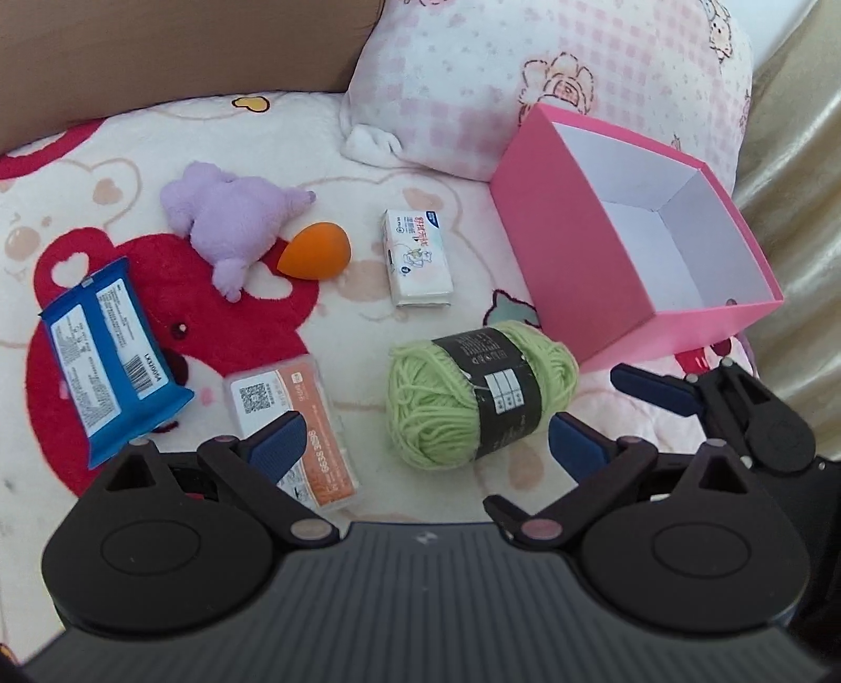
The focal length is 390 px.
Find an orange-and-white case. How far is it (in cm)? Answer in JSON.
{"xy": [321, 431], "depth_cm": 20.4}
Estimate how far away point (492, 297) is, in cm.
31.6
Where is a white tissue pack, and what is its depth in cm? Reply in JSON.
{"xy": [418, 260], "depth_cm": 29.1}
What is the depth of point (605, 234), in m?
0.233
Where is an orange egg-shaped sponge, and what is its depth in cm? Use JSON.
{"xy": [316, 258], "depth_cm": 26.2}
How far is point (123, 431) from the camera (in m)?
0.172
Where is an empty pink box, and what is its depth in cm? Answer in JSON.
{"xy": [647, 263], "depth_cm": 40.4}
